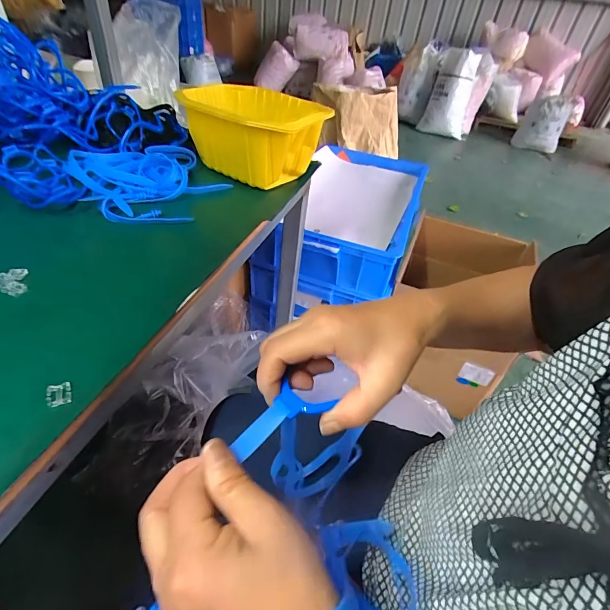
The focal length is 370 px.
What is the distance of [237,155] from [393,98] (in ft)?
4.086

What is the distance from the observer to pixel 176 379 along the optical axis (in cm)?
91.5

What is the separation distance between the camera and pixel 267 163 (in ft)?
2.049

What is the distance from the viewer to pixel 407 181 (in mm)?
1243

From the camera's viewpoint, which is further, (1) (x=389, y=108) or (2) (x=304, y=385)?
(1) (x=389, y=108)

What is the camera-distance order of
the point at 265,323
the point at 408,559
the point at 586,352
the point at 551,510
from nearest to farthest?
the point at 551,510
the point at 586,352
the point at 408,559
the point at 265,323

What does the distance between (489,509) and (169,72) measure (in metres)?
0.999

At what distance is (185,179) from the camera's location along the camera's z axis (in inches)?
22.73

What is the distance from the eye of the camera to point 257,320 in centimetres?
111.4

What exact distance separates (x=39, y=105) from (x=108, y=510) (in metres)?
0.819

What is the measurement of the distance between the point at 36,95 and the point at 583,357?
81.8cm

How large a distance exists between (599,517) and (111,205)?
58.5cm

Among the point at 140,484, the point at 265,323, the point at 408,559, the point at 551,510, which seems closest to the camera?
the point at 551,510

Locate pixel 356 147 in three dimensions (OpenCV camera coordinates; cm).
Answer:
(22.7, -69.1, 160.9)

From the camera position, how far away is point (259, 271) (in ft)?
3.351

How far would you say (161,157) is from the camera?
1.977ft

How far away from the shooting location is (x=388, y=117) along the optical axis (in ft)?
5.138

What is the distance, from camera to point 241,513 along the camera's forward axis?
182 millimetres

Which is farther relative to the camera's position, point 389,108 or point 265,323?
point 389,108

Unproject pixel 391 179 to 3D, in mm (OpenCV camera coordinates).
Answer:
(296, -431, 1258)

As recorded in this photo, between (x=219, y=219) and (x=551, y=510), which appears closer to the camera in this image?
(x=551, y=510)

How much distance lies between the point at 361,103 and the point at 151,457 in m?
1.406

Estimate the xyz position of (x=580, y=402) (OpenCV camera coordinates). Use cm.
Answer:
(15.2, 5.4, 20.2)
